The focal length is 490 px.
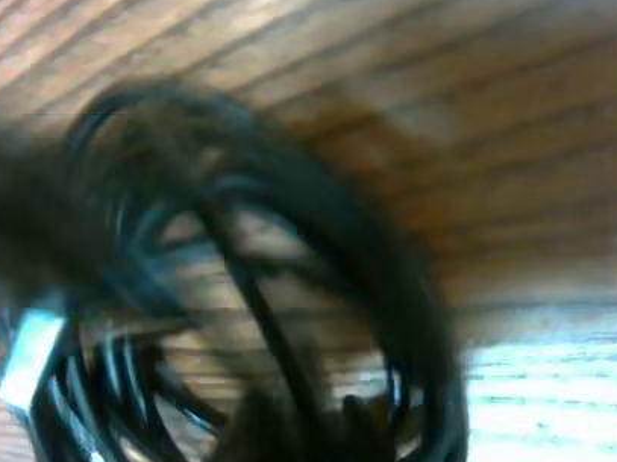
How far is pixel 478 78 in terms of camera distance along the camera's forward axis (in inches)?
3.25

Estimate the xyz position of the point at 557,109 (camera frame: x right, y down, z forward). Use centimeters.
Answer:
(4.1, -2.0, 8.0)

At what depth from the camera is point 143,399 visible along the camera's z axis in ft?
0.41

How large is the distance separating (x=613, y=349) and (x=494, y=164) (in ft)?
0.14

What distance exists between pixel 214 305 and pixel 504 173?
7.1 cm

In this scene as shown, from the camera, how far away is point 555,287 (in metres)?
0.09

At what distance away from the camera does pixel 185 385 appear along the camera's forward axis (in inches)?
5.16

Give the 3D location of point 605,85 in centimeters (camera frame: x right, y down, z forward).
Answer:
(4.7, -2.3, 7.6)

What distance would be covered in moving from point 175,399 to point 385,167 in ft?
0.28

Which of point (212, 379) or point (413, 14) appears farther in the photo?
point (212, 379)

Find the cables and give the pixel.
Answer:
[269, 256]

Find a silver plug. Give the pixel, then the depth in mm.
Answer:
(28,353), 112 mm

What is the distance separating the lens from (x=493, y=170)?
3.40 inches

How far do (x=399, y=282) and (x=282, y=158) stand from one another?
0.03 meters

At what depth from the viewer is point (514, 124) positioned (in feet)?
0.27

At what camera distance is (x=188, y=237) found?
0.11 metres

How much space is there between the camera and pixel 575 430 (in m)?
0.10

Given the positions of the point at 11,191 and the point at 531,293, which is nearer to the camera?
the point at 531,293

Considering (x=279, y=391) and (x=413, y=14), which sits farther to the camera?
(x=279, y=391)
